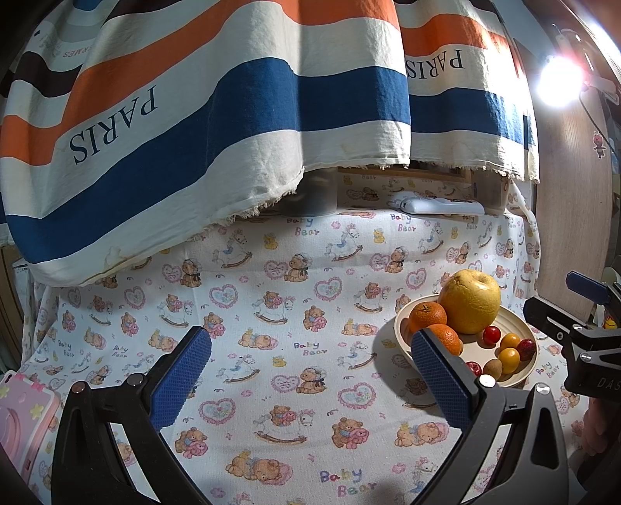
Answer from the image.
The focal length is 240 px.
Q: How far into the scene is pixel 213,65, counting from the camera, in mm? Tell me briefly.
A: The z-distance from the camera to pixel 213,65 is 138 mm.
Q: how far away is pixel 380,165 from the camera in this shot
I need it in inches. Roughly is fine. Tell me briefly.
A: Pixel 380,165 appears at a camera distance of 8 in.
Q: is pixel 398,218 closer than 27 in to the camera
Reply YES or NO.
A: YES
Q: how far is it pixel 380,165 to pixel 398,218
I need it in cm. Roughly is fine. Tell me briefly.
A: Taking depth into account, pixel 380,165 and pixel 398,218 are 10 cm apart.
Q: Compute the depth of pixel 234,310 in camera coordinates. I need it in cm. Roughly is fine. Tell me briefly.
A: Along the camera's viewing axis, pixel 234,310 is 29 cm out.
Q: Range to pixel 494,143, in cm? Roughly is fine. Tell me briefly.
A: Looking through the camera, pixel 494,143 is about 22 cm away.
